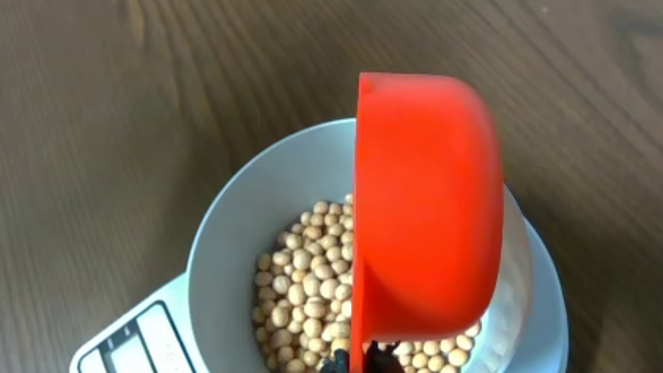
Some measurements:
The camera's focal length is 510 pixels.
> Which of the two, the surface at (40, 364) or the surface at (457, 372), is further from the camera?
The surface at (40, 364)
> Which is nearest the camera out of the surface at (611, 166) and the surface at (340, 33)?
The surface at (611, 166)
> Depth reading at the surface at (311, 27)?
Around 35.6 centimeters
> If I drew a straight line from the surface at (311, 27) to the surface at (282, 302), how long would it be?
Around 21.6 centimeters
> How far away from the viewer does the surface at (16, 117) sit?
Around 37.5 centimeters
